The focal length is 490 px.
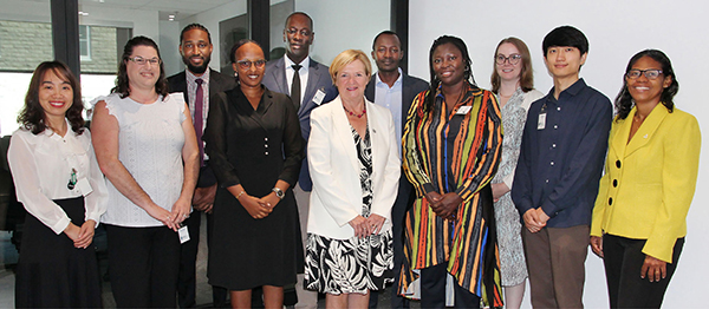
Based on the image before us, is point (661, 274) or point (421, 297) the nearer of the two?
point (661, 274)

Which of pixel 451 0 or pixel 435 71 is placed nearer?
pixel 435 71

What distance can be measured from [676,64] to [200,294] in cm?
375

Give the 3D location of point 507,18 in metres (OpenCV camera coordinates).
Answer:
(1.23, -1.10, 3.93)

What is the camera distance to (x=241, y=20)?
13.2 feet

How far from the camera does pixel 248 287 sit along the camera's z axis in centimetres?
287

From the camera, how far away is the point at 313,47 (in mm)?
4461

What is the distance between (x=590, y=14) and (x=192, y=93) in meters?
2.76

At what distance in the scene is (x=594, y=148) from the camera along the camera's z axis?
2.59 m

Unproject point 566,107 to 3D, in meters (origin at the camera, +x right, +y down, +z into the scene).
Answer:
(1.16, -0.26, 2.67)

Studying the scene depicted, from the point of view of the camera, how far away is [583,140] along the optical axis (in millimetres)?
2611

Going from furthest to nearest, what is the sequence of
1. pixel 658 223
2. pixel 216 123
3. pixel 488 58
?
pixel 488 58 > pixel 216 123 > pixel 658 223

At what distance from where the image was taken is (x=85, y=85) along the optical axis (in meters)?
3.45

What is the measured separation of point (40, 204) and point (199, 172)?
85 cm

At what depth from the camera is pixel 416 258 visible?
9.42 feet

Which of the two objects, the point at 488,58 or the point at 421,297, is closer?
the point at 421,297

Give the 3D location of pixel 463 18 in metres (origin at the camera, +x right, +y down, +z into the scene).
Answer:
(0.97, -1.21, 4.32)

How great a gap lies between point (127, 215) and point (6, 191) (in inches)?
48.4

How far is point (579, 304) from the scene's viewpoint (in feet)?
8.82

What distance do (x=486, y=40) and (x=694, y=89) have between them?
5.36 feet

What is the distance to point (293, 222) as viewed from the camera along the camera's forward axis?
2967 mm

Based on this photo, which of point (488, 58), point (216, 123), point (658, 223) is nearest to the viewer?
point (658, 223)

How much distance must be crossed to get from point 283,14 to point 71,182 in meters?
2.26
